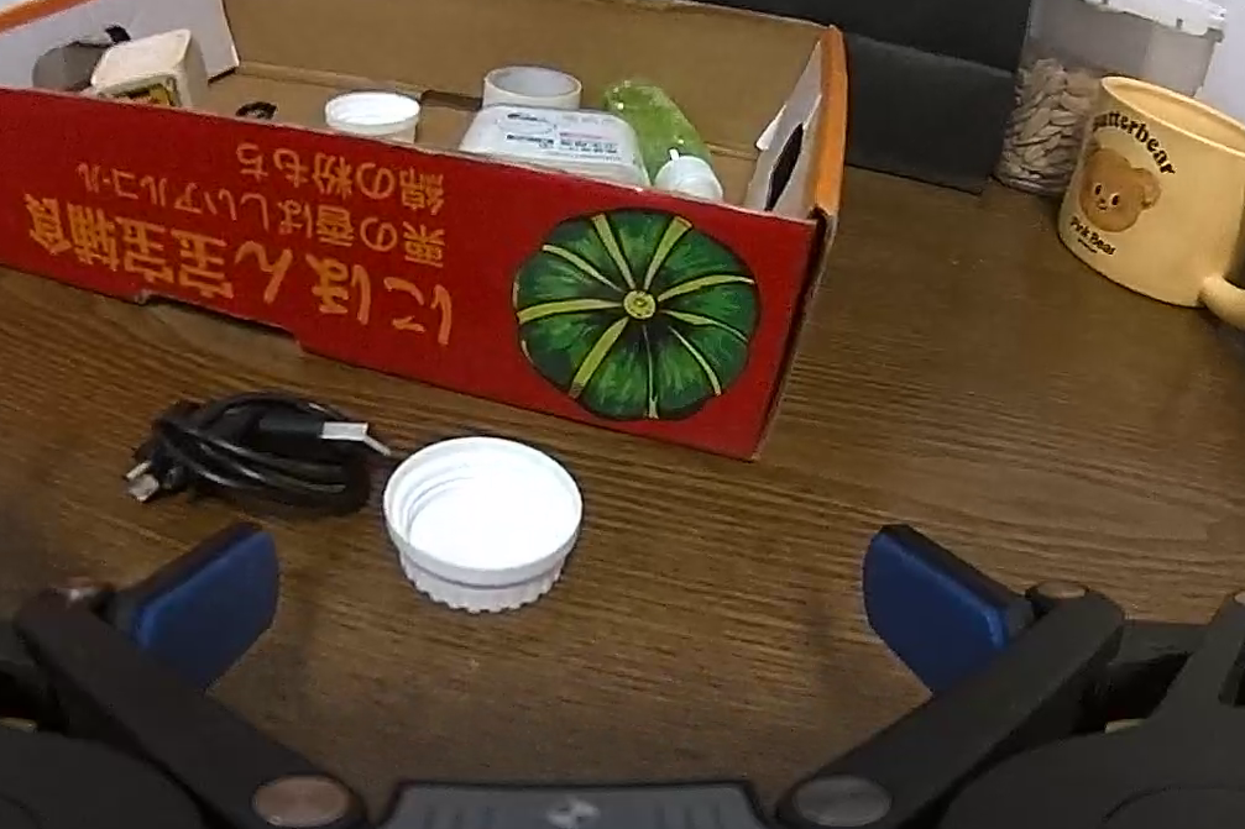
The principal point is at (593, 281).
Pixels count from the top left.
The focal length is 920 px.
Where in 3D space is the mug, relative to the camera? Use the camera axes x right, y up, z backward and give the answer in cm. (25.9, 4.6, -33.2)
